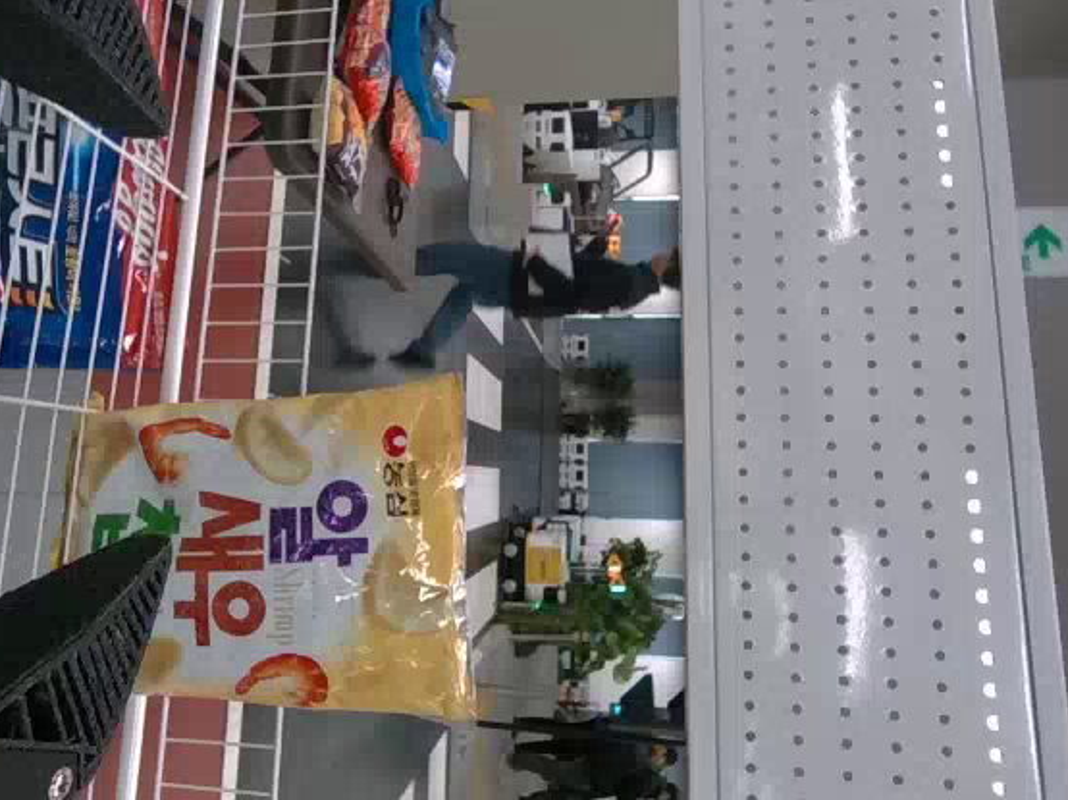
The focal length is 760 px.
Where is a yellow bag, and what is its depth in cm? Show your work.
Pixel: (309, 511)
Edges: (262, 402), (273, 703)
Size in pixels = √((273 - 262)² + (703 - 402)²) = 301 px
Actual size ≈ 16.0 cm
Depth = focal length × actual size / size in pixels = 760 × 16.0 / 301 = 40.4 cm
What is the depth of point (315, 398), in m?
0.432
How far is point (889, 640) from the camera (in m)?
0.409
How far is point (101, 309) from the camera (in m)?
0.496
